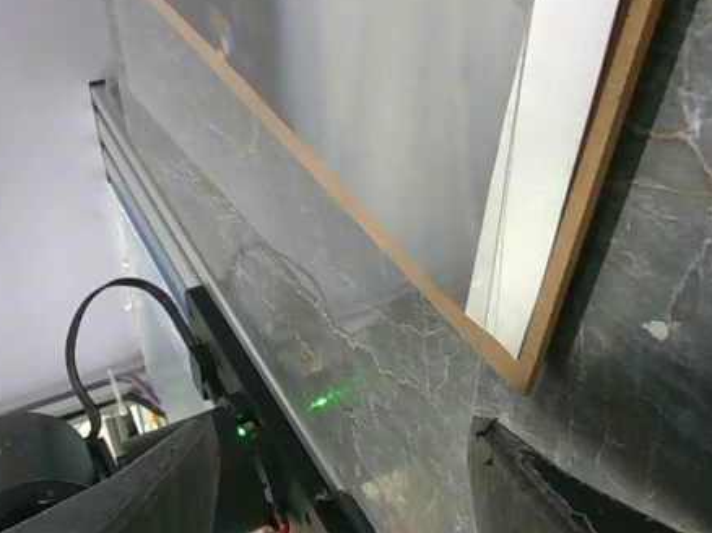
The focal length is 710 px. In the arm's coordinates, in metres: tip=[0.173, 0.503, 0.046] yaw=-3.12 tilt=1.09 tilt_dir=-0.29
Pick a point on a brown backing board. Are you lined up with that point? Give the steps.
Brown backing board: at (638, 12)
Going straight down, the gripper lands at: (482, 382)
Error right in the picture ≈ 0.029 m
Error up in the picture ≈ 0.083 m
Picture right, in the arm's axes = (cos(yaw), sin(yaw)) = (cos(-3.12), sin(-3.12)) = (-1.000, -0.022)
Picture up, in the arm's axes = (-sin(yaw), cos(yaw)) = (0.022, -1.000)
Move = error right × picture right + error up × picture up = 0.029 × (-1.000, -0.022) + 0.083 × (0.022, -1.000) = (-0.027, -0.084) m
Target = tip + move = (0.173, 0.503) + (-0.027, -0.084) = (0.146, 0.419) m
Distance to move = √((-0.027)² + (-0.084)²) = 0.088 m
Lined up (within 0.02 m)? 0.088 ≥ 0.02, so no
